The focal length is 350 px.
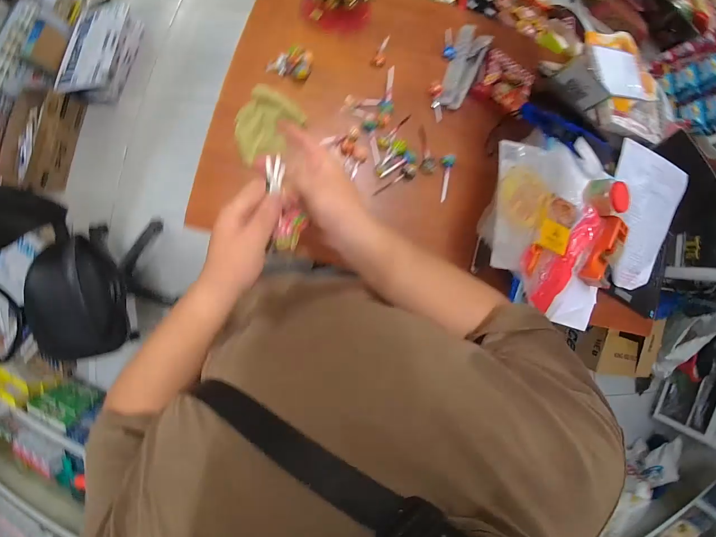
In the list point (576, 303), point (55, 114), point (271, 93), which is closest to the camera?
point (271, 93)

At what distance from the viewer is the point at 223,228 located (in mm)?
279

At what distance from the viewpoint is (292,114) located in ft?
1.650

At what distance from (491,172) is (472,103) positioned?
13.6 centimetres

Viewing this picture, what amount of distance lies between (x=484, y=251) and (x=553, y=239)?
137 millimetres

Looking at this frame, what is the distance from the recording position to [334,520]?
13.9cm

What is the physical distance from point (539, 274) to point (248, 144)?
0.526 meters

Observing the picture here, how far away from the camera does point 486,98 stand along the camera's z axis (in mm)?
564

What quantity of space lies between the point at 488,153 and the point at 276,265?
0.452 meters

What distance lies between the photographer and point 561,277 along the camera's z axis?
0.521m

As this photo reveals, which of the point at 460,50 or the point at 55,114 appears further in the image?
the point at 55,114

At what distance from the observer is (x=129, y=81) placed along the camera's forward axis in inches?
45.39

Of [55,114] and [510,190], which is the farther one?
[55,114]

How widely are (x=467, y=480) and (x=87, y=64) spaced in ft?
5.761

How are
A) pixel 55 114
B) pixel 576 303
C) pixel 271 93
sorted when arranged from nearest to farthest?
pixel 271 93
pixel 576 303
pixel 55 114

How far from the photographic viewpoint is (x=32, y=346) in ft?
3.378

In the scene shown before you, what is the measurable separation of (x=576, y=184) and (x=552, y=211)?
9.9 centimetres

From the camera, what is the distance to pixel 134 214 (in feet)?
3.993

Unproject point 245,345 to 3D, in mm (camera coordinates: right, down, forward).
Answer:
(-91, 65, 270)

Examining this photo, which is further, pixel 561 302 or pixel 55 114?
pixel 55 114

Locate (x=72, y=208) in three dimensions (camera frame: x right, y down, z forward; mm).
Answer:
(-1287, -254, 1155)

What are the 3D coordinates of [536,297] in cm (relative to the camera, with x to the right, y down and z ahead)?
(29.5, 5.2, 51.3)

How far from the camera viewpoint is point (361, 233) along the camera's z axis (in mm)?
321
